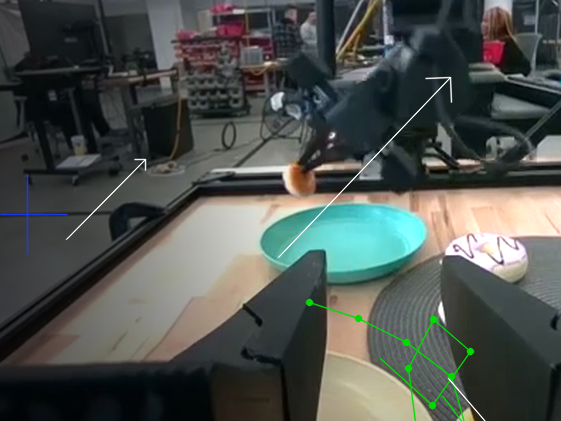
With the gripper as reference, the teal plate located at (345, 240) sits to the left.
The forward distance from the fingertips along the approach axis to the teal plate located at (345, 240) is 0.39 m.
